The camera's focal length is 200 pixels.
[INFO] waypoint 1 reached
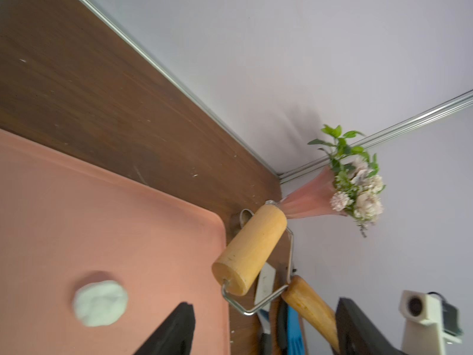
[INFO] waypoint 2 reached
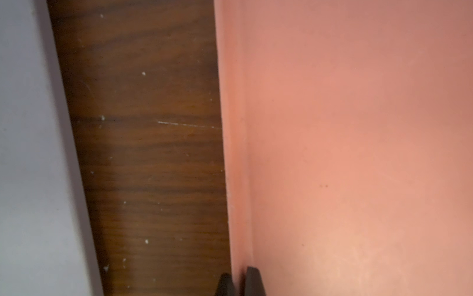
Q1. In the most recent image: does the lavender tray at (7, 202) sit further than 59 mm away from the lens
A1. Yes

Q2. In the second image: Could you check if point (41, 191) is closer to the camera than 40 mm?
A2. No

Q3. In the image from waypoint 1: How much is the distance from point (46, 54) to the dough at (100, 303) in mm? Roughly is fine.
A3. 301

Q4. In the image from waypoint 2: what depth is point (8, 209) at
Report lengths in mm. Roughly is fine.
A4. 100

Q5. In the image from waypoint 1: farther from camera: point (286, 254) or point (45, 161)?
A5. point (286, 254)

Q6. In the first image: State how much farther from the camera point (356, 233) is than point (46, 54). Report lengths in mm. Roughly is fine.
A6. 299

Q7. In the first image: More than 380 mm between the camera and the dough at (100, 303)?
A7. No

